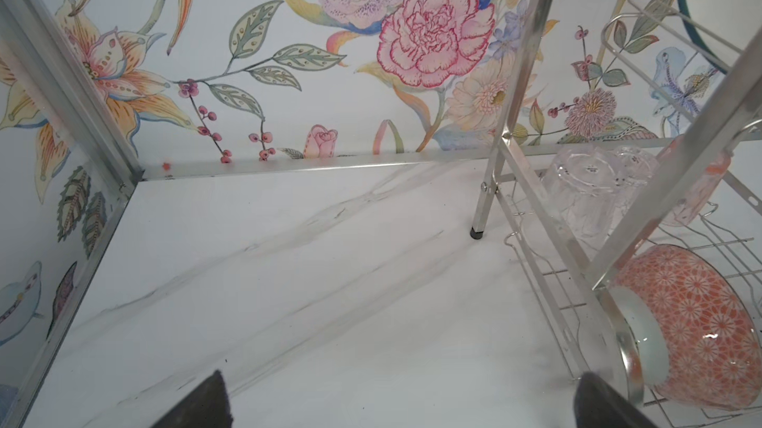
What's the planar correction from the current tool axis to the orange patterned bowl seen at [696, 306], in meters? To center the orange patterned bowl seen at [696, 306] on the tool axis, the gripper moves 0.201 m to the right and 0.083 m down.
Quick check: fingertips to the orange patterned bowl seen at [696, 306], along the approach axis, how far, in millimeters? Ignoring sideways offset, the orange patterned bowl seen at [696, 306] is ahead of the fingertips along the gripper's pointing direction by 118 mm.
